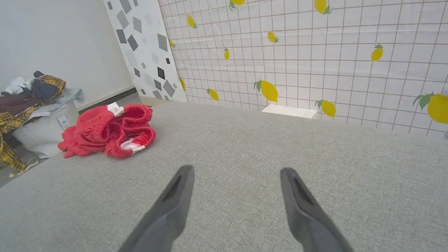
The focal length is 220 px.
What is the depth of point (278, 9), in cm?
77.7
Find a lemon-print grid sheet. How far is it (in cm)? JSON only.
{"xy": [385, 53], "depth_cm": 66.1}
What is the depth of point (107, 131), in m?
0.37
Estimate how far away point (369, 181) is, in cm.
23.9
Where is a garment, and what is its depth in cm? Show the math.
Position in the image: (111, 130)
Edge pixels: (106, 154), (107, 105)
Size in pixels = sqrt((107 - 106)**2 + (154 - 105)**2) = 49 px
True size ~ 8.6 cm
Distance = focal length * true size / size in pixels = 220 * 8.6 / 49 = 38.6 cm
